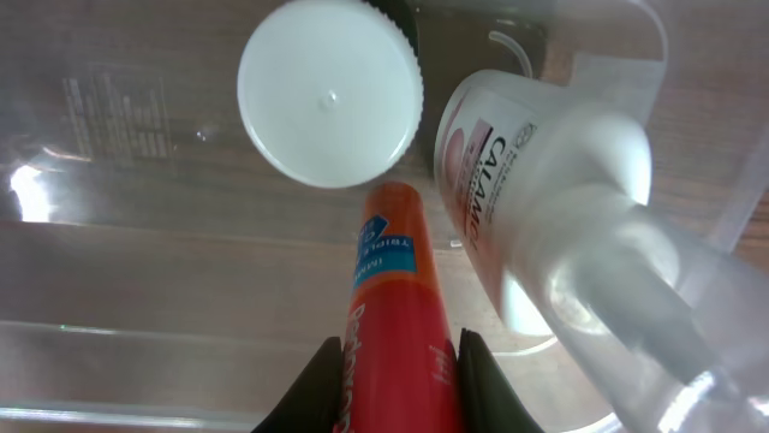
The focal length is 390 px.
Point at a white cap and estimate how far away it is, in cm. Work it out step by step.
Location: (329, 78)
Endpoints: (238, 93), (422, 93)
Size in pixels = 422 - 238 = 184 px
Real size ≈ 2.9 cm
Depth = focal length * real size / size in pixels = 390 * 2.9 / 184 = 6.1 cm
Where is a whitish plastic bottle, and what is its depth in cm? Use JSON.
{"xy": [650, 302], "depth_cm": 6.4}
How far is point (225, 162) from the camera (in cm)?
18.4
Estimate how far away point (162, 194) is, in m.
0.190
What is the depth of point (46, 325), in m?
0.223
